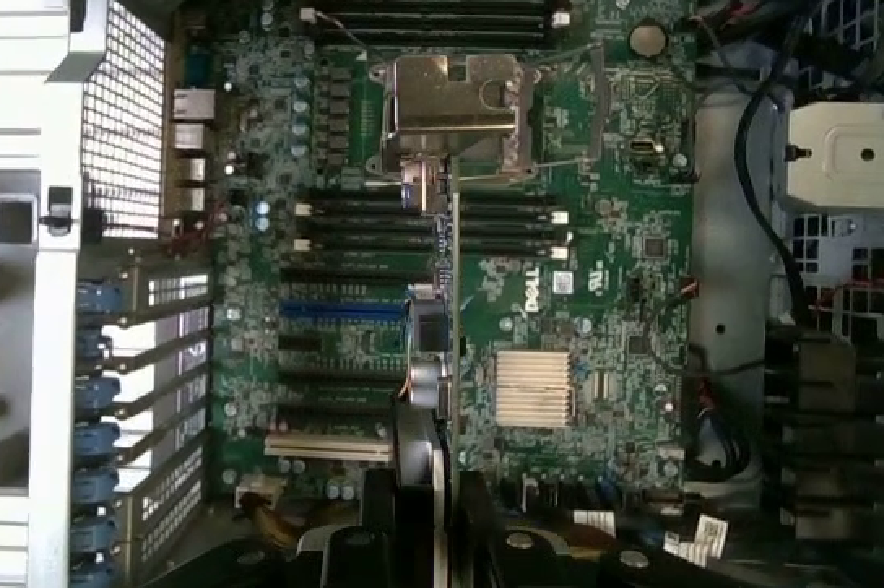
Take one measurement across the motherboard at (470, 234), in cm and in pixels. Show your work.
Physical size: about 28.8 cm
Edge pixels: (211, 238), (690, 231)
Apparent size = sqrt((690 - 211)^2 + (238 - 231)^2) = 479 px
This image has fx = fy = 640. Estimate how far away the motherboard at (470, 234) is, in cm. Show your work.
Depth = focal length * physical size / apparent size = 640 * 28.8 / 479 = 38.5 cm
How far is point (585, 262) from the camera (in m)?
0.38
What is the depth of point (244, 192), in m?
0.39
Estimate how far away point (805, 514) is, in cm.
30.3
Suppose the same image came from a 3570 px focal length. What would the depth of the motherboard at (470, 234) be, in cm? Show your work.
Depth = focal length * physical size / apparent size = 3570 * 28.8 / 479 = 214.6 cm
